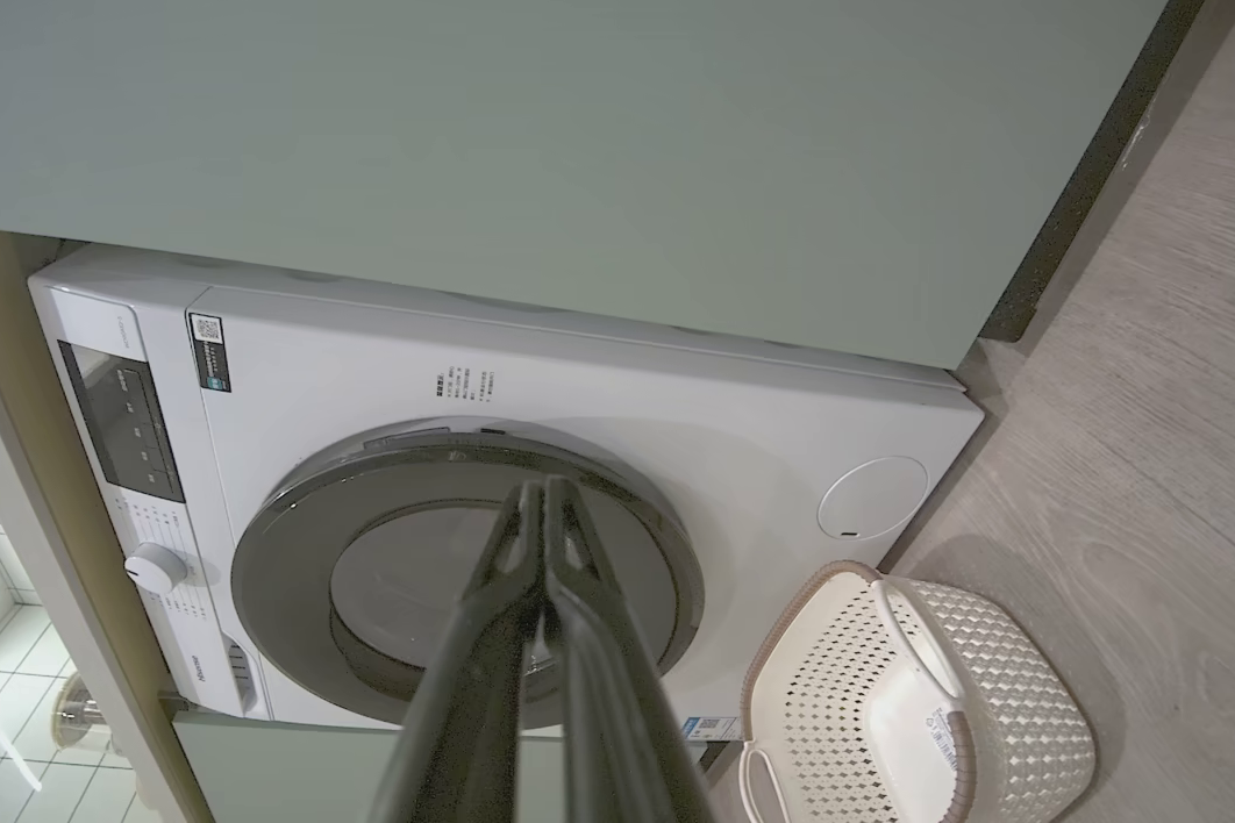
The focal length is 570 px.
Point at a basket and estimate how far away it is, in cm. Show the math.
Position in the image: (915, 725)
Edge pixels: (743, 692), (1066, 692)
Apparent size = 1066 - 743 = 323 px
Actual size ≈ 30.2 cm
Distance from the camera = focal length * actual size / apparent size = 570 * 30.2 / 323 = 53.3 cm
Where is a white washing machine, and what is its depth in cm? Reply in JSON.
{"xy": [321, 414], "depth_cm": 47.1}
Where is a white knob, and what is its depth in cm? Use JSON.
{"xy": [155, 569], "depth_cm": 57.8}
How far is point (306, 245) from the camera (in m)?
0.404
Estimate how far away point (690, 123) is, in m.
0.371
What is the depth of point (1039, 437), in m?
0.490
